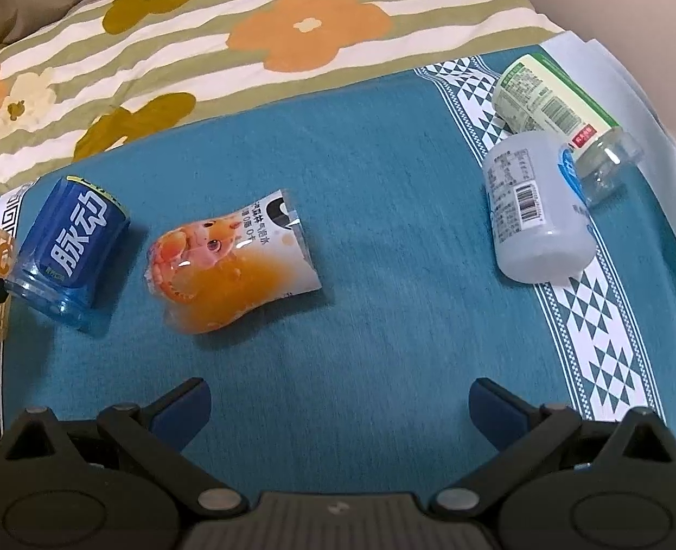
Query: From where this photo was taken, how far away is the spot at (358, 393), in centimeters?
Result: 21.5 centimeters
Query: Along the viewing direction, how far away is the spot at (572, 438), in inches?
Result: 2.9 inches
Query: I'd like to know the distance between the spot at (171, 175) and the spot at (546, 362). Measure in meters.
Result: 0.290 meters
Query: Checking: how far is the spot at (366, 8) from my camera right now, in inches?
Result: 25.4 inches
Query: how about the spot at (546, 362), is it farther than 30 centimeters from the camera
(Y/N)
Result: N
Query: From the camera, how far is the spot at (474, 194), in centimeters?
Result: 26.1 centimeters
